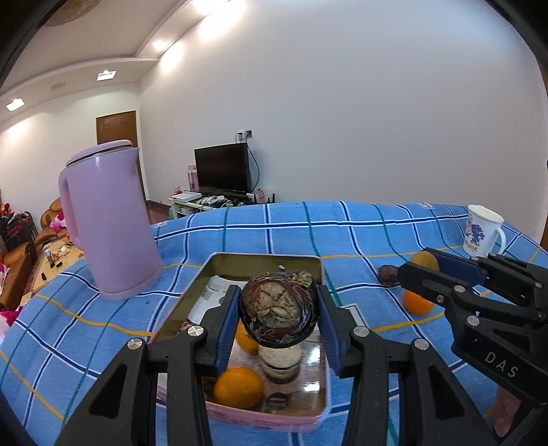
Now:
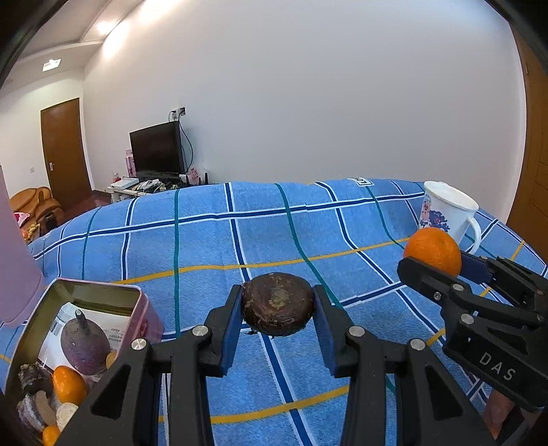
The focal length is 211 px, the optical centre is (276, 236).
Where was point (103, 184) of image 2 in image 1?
[161, 195]
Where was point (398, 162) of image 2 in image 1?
[446, 189]
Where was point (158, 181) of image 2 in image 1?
[223, 197]
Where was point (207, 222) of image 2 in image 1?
[332, 226]
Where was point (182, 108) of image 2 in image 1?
[249, 131]
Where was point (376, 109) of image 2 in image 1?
[427, 140]
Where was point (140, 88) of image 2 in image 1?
[203, 108]
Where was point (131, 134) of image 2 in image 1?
[196, 151]
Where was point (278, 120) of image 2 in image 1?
[341, 149]
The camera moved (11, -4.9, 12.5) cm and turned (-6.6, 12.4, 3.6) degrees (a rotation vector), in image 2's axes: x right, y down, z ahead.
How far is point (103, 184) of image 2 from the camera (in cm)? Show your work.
Match in image 1: (161, 195)
Lens distortion: too large to triangulate
Depth ≈ 256.9 cm
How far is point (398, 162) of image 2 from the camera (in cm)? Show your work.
Match in image 1: (446, 189)
Lens distortion: too large to triangulate
Depth ≈ 99.0 cm
